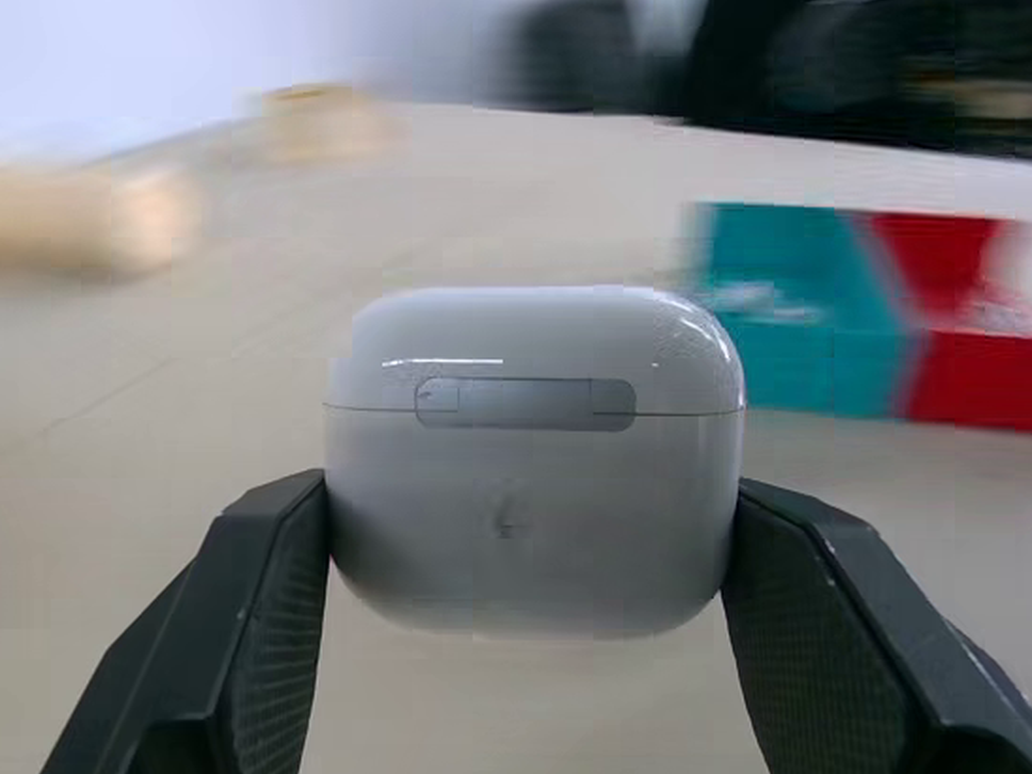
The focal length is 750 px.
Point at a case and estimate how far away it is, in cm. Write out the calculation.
Position in the image: (532, 460)
Endpoints: (326, 462), (741, 462)
Apparent size = 741 - 326 = 415 px
Actual size ~ 5.0 cm
Distance = focal length * actual size / apparent size = 750 * 5.0 / 415 = 9.0 cm
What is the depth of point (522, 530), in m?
0.09
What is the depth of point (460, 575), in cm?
9.3
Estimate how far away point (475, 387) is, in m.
0.09
